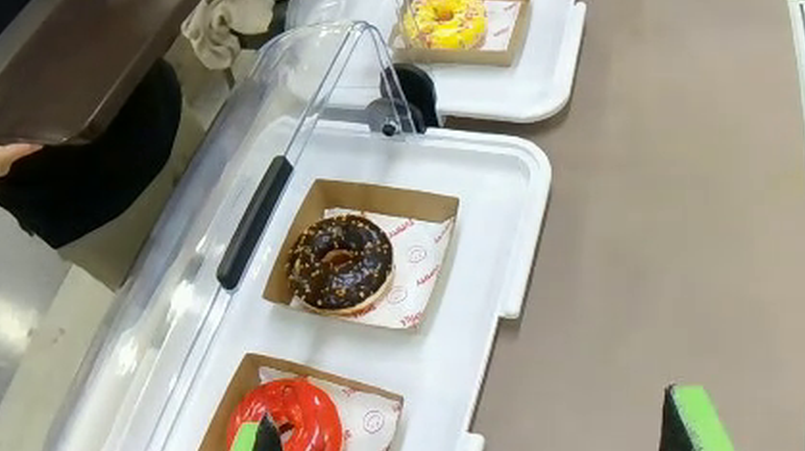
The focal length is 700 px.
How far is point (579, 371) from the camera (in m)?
0.521
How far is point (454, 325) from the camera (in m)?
0.556
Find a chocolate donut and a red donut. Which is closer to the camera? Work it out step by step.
Chocolate donut: pixel (341, 261), depth ≈ 58.8 cm
Red donut: pixel (298, 405), depth ≈ 50.8 cm
Depths: 50.8 < 58.8
Closer to the camera: red donut
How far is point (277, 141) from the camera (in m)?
0.454
